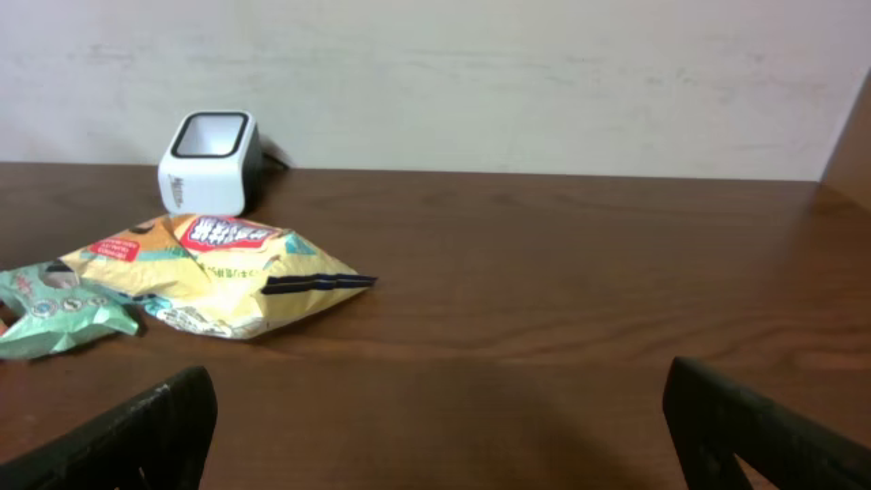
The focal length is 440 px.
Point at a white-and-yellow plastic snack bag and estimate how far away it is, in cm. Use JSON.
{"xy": [227, 276], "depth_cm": 32.6}
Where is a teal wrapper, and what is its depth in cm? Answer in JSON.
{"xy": [68, 315], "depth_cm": 31.1}
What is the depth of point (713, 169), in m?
0.605
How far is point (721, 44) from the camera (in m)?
0.525
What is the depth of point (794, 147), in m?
0.588
